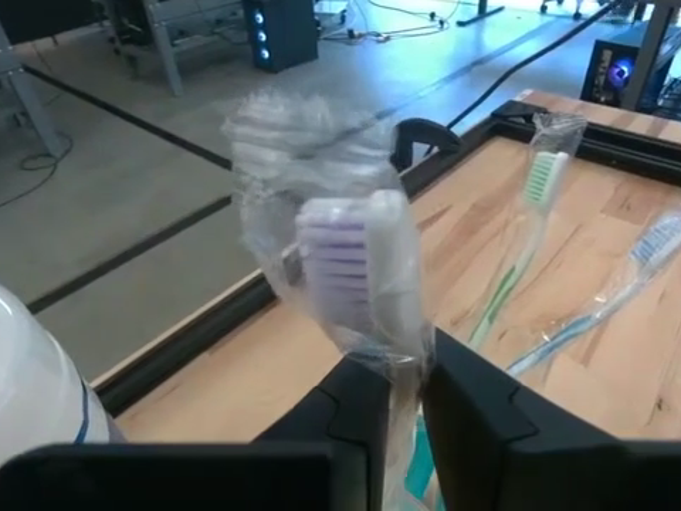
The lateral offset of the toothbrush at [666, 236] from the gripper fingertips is 138 mm right.
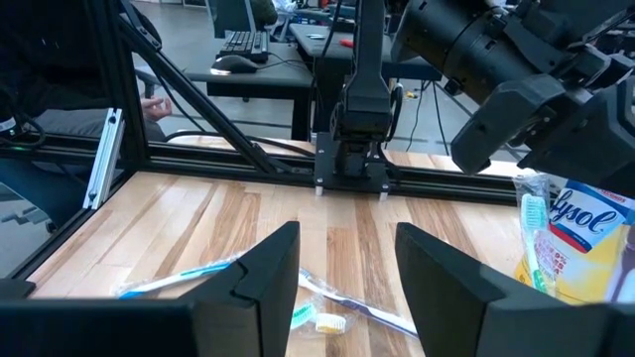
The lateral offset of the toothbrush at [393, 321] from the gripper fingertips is 69 mm right.
